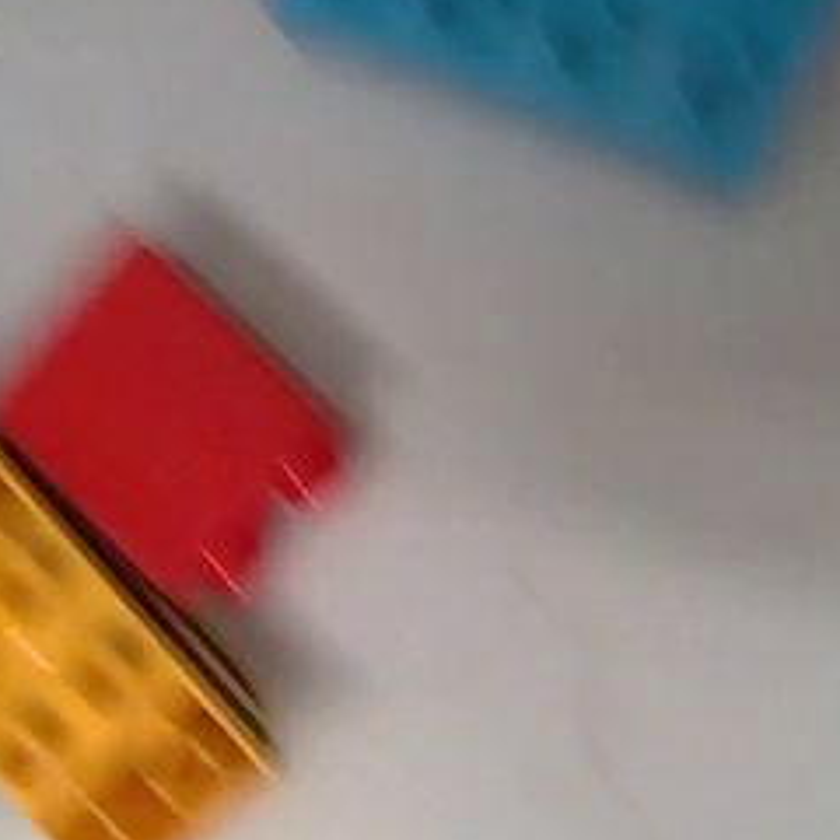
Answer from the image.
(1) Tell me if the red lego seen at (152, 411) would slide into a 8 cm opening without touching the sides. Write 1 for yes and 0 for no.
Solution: 1
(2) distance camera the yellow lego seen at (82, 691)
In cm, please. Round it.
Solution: 18 cm
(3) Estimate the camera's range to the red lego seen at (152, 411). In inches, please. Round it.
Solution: 7 in
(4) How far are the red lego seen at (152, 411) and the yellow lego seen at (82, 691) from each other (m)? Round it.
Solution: 0.04 m
